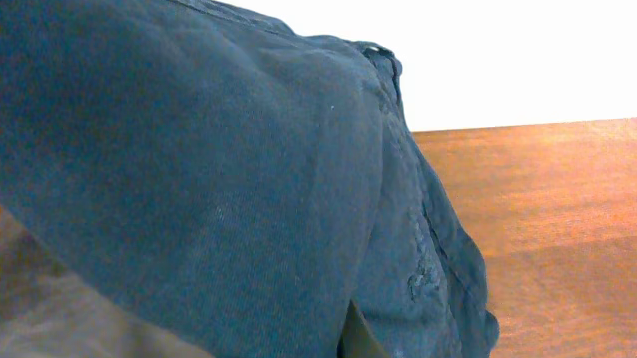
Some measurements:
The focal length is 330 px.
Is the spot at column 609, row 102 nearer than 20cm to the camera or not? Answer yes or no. No
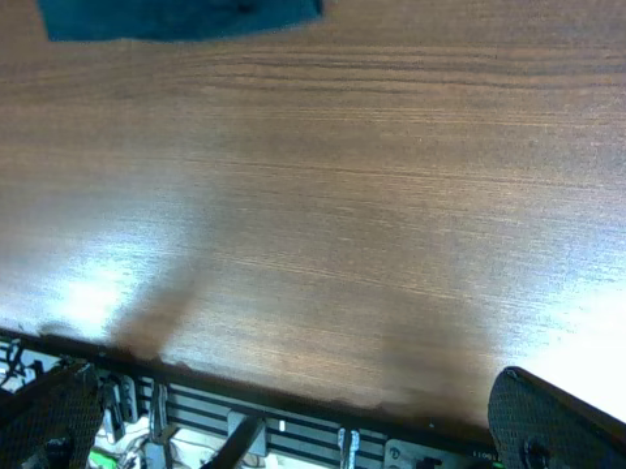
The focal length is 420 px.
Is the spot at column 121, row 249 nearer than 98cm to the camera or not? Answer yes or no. Yes
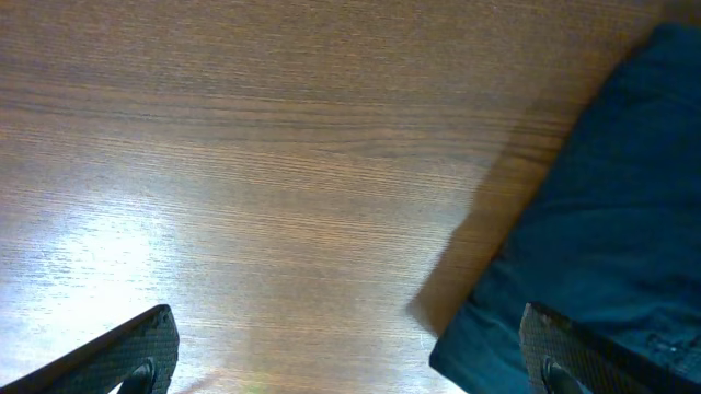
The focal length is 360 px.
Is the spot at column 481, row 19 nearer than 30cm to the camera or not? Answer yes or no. Yes
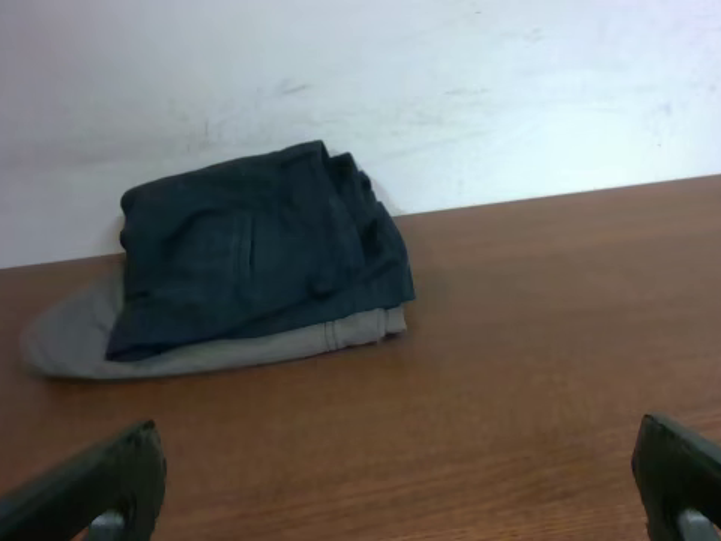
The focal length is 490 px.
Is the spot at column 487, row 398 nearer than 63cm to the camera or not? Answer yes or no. Yes
